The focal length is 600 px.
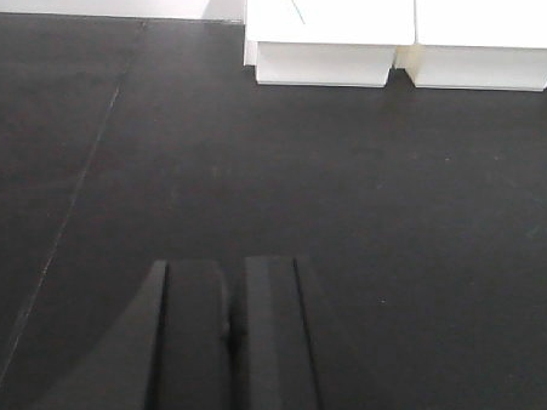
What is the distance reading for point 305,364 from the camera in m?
0.086

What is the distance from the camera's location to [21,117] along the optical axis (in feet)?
1.656

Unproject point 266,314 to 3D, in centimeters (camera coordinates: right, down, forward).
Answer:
(-0.1, 1.7, 9.6)

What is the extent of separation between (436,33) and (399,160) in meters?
0.151

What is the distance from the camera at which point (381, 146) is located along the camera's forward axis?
0.502 metres

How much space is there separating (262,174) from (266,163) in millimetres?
17

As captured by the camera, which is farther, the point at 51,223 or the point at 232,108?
the point at 232,108

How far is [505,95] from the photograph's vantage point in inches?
23.54

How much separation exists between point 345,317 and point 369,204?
4.47 inches

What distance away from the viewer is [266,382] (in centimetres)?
8.3

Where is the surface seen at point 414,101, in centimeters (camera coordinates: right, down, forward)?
(13.3, -9.9, 57.5)

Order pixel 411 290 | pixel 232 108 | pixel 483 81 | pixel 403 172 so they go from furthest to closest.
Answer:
pixel 483 81 > pixel 232 108 > pixel 403 172 > pixel 411 290

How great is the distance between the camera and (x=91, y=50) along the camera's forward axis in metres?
0.639

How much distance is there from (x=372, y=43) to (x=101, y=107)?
0.255m

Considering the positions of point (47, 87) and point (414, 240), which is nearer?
point (414, 240)

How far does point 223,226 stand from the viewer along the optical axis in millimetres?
400

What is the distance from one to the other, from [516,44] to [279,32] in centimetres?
21.6

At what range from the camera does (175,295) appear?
10.2cm

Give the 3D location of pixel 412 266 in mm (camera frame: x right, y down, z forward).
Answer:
(85, 37, 381)

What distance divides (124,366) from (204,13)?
717 mm

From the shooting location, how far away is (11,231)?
0.379 metres

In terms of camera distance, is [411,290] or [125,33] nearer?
[411,290]

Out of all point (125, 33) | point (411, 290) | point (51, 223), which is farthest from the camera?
point (125, 33)
